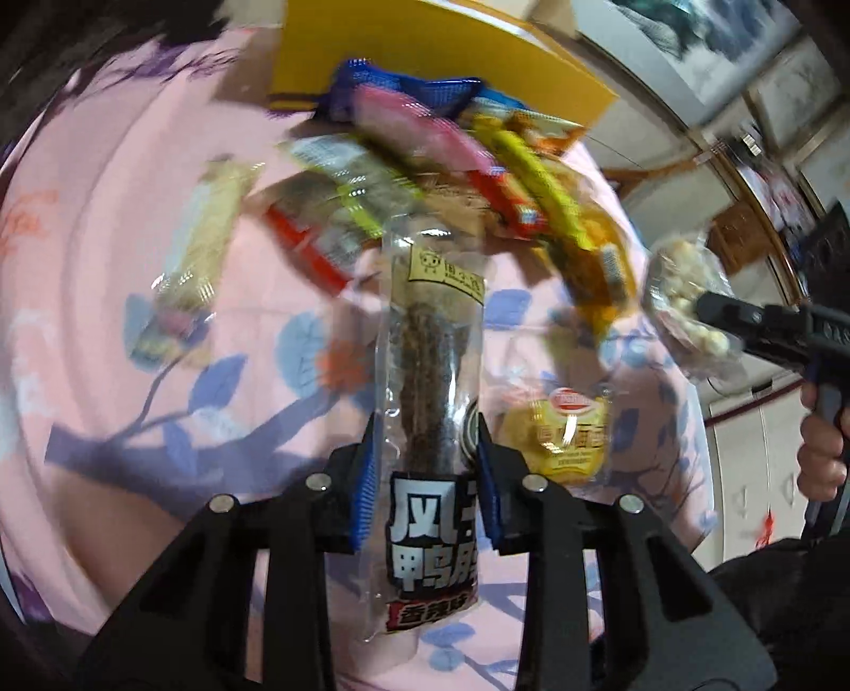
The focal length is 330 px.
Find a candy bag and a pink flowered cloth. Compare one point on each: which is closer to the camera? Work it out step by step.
Candy bag: pixel (420, 559), depth ≈ 8.3 cm
Pink flowered cloth: pixel (272, 423), depth ≈ 13.4 cm
Comparison: 8.3 < 13.4
Answer: candy bag
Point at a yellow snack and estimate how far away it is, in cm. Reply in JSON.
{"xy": [559, 432], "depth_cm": 14.7}
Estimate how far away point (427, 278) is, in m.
0.112
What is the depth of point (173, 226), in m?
0.145
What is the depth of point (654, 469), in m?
0.214
